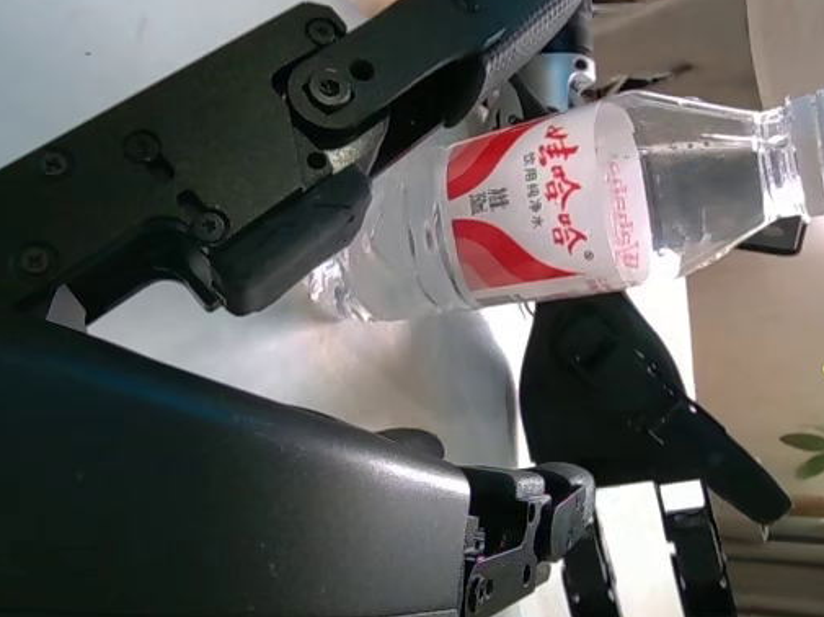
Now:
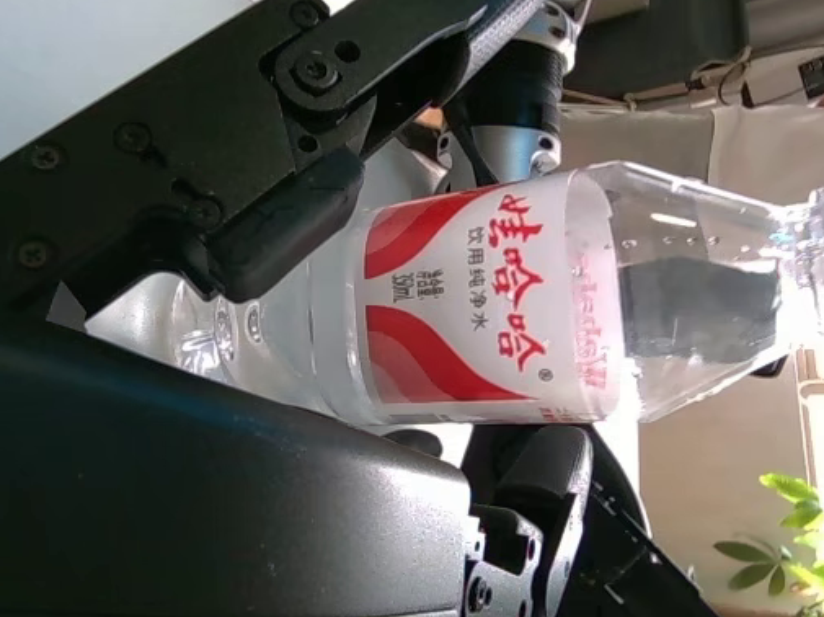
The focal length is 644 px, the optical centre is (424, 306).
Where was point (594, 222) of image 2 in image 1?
[620, 138]
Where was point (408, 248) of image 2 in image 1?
[479, 174]
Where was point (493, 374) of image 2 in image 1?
[550, 259]
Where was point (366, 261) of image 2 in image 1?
[448, 187]
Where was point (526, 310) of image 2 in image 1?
[570, 210]
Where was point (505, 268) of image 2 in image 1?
[553, 181]
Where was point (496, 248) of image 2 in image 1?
[545, 167]
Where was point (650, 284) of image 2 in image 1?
[667, 183]
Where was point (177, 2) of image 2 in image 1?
out of view
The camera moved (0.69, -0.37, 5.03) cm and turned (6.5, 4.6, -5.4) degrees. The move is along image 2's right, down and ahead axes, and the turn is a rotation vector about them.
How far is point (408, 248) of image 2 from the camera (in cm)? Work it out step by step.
Match in image 1: (479, 174)
Lens distortion: small
Without the rotation = (479, 174) rotated by (-6.5, -4.6, 5.4) degrees = (435, 252)
Parallax in x = 435 - 408 = 27 px
Pixels from centre = 435 - 424 = 11 px
Depth = (focal length × move right - pixels from centre × move ahead) / parallax = (644 × 0.69 - 11 × 5.03) / 27 = (444.36 - 55.33) / 27 = 389.03 / 27 = 14.4 cm
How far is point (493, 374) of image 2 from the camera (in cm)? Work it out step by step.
Match in image 1: (550, 259)
Lens distortion: small
Without the rotation = (550, 259) rotated by (-6.5, -4.6, 5.4) degrees = (497, 342)
Parallax in y = 342 - 374 = -32 px
Pixels from centre = 342 - 306 = 36 px
Depth = (focal length × move down - pixels from centre × move ahead) / parallax = (644 × (-0.37) - 36 × 5.03) / (-32) = (-238.28 - 181.08) / (-32) = -419.36 / (-32) = 13.1 cm
